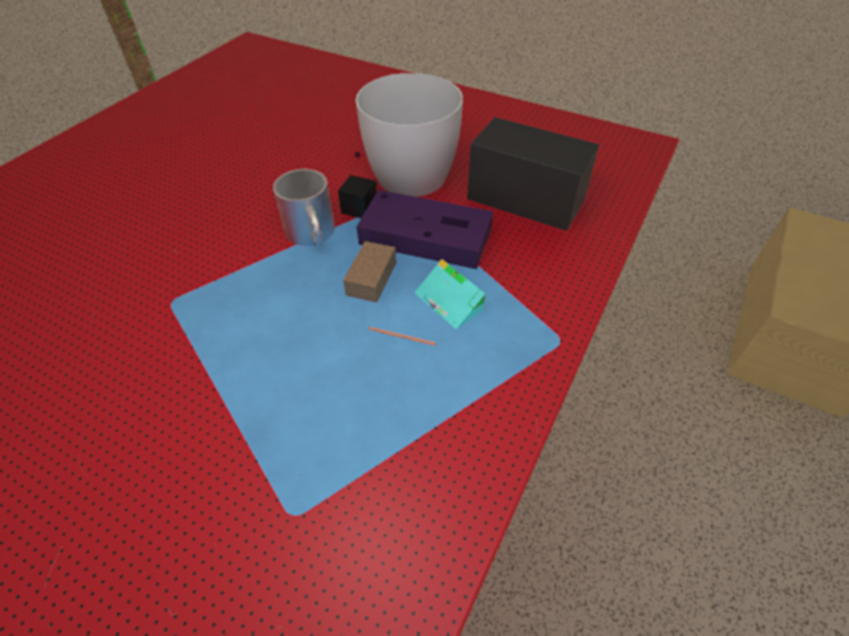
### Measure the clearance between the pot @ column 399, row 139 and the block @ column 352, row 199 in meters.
about 0.019 meters

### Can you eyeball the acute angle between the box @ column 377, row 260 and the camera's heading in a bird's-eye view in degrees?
about 17°

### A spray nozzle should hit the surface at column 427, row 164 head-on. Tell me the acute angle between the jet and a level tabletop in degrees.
about 9°

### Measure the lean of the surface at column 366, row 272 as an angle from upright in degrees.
about 90°

